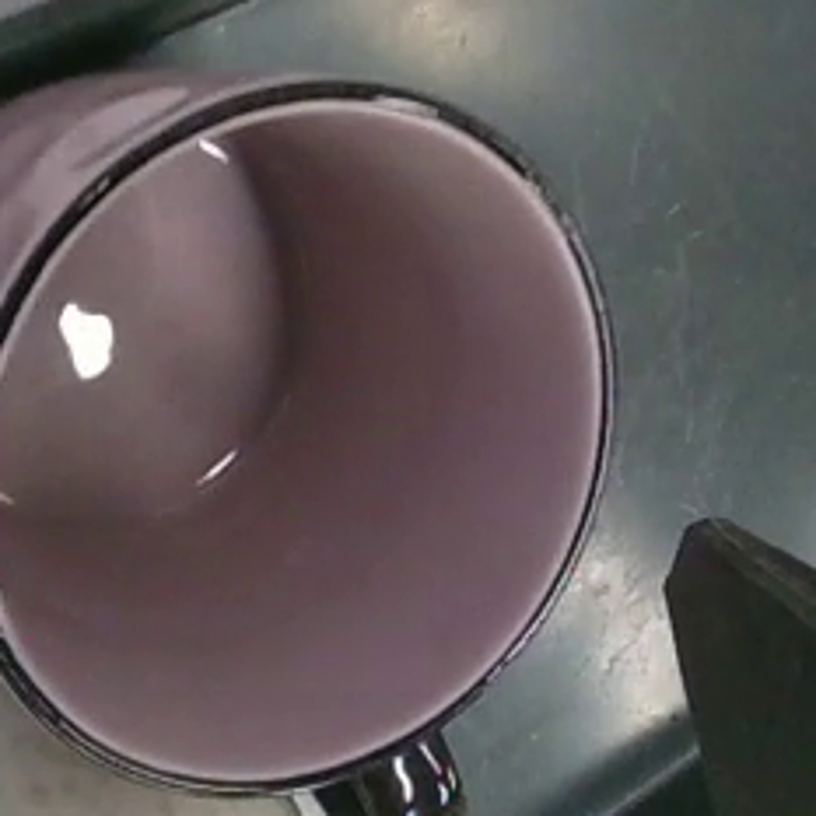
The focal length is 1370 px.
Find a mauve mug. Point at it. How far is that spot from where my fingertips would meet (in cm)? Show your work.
Where the fingertips would meet: at (289, 544), depth ≈ 14.9 cm
Mauve mug: at (239, 351), depth ≈ 23.8 cm
Ahead = object depth − fingertip depth = 23.8 − 14.9 = 8.9 cm
Right of the fingertips ≈ -1.1 cm
Down from the fingertips ≈ -2.2 cm
Straight-line distance = √(ahead² + right² + down²) = √(8.9² + (-1.1)² + (-2.2)²) = 9.2 cm
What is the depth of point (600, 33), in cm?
27.1
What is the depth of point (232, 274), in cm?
23.5
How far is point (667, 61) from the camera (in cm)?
28.0
